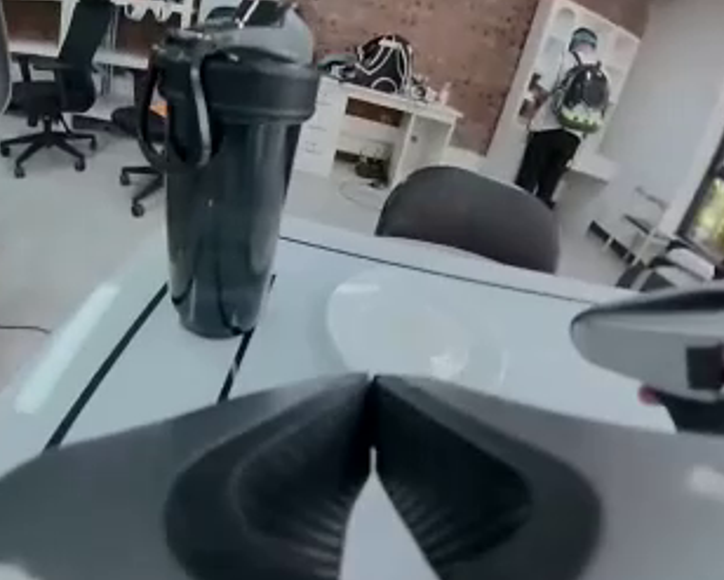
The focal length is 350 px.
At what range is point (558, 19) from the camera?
2.03 m

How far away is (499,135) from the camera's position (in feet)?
9.14

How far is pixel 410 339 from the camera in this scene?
29.4cm

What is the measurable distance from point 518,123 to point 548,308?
9.068 feet

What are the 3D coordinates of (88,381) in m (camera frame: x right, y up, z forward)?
(-0.163, -0.064, 0.189)

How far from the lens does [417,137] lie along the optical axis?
273.4cm

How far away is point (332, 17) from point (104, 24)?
1668mm

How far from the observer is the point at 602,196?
113.90 inches

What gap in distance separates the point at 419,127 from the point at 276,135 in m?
2.83

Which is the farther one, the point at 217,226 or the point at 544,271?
the point at 544,271

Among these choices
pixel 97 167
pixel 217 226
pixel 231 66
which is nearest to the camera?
pixel 231 66

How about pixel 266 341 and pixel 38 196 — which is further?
pixel 38 196

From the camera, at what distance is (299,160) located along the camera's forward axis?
2.45 metres

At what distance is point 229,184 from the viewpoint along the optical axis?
0.552 ft

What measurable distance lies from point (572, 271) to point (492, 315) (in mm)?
2405

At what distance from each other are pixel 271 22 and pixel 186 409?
0.726ft

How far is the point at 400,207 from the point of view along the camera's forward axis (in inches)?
29.91

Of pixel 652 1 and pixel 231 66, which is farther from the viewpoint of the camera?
pixel 652 1

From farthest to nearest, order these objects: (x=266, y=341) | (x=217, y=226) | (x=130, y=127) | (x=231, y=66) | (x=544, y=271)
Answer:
1. (x=130, y=127)
2. (x=544, y=271)
3. (x=266, y=341)
4. (x=217, y=226)
5. (x=231, y=66)

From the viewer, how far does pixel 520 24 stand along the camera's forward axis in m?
2.27

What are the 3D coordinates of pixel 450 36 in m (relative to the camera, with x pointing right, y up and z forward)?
(0.739, 2.033, 2.341)

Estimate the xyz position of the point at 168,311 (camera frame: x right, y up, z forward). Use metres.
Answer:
(-0.143, -0.020, 0.249)

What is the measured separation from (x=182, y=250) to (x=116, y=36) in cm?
329.8
